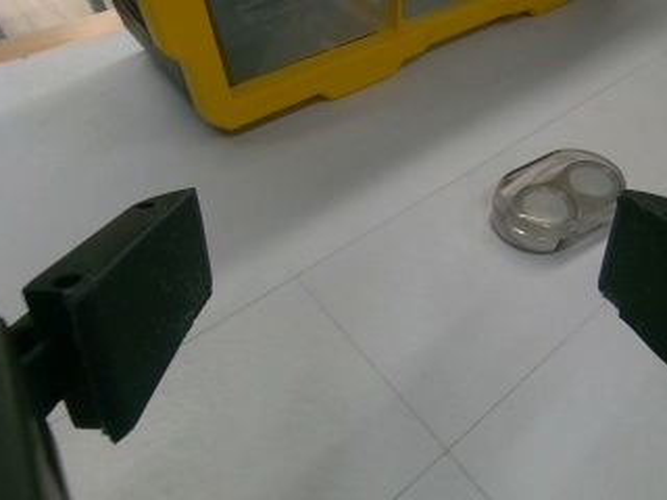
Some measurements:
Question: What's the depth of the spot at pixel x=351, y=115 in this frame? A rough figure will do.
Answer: It's roughly 270mm from the lens.

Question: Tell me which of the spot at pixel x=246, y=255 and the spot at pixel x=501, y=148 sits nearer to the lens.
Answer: The spot at pixel x=246, y=255 is closer.

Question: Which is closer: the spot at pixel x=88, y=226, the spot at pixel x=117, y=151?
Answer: Pretty sure it's the spot at pixel x=88, y=226.

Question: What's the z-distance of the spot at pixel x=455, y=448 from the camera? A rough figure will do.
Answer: The depth is 147mm.

